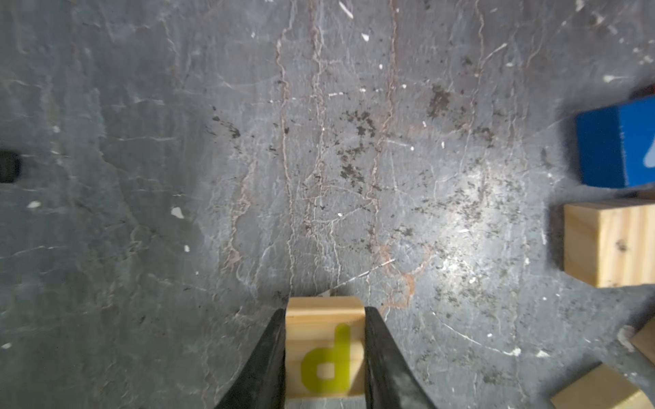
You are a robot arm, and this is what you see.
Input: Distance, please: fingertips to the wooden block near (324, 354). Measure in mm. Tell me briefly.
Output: The wooden block near (324, 354) lies roughly 14 mm from the fingertips.
